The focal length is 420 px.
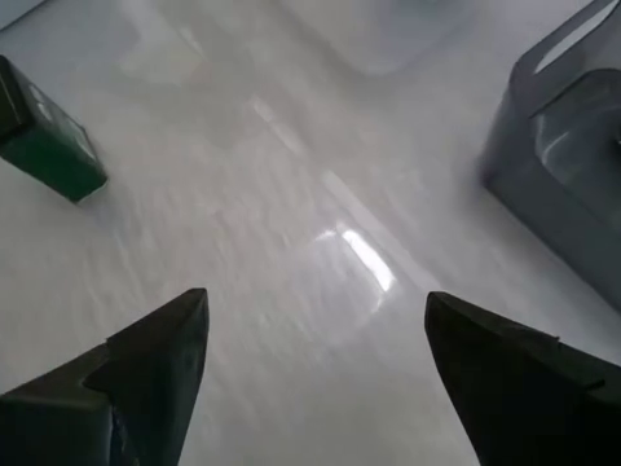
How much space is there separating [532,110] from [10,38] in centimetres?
41.3

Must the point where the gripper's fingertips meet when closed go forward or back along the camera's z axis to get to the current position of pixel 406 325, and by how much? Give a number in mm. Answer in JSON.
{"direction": "forward", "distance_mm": 136}

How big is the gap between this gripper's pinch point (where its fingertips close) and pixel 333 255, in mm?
152

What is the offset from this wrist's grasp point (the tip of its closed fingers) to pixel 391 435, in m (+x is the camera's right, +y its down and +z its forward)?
(0.041, 0.090, 0.119)

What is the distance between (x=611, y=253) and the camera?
0.209 m

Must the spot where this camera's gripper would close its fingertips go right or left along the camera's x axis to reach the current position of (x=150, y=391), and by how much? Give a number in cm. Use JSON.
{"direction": "left", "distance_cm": 2.9}

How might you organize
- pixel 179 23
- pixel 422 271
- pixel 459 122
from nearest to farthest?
pixel 422 271 < pixel 459 122 < pixel 179 23

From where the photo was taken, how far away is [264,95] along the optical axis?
0.991 feet

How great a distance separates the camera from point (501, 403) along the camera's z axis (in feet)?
0.255

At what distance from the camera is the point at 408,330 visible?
245mm

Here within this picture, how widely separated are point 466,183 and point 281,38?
0.173m

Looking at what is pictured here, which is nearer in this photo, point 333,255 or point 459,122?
point 333,255

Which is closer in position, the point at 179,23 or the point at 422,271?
the point at 422,271

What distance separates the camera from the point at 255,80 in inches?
12.07

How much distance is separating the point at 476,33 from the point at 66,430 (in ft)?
1.115

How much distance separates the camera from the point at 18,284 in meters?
0.269

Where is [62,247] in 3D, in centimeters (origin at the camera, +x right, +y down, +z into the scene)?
(-17.0, 1.0, 27.5)

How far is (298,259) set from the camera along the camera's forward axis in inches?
10.32

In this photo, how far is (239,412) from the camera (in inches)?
9.29

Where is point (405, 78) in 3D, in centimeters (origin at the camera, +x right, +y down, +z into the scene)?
(6.6, -10.8, 29.8)

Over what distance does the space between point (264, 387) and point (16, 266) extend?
0.191m

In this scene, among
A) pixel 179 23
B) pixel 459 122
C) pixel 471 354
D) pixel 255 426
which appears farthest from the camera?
pixel 179 23

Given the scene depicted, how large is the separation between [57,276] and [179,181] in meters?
0.103

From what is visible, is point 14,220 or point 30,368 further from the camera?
point 14,220

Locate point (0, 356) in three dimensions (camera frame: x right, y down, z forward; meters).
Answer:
(-0.200, 0.080, 0.254)

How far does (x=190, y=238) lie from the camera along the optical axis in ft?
0.889

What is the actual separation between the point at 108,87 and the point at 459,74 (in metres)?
0.261
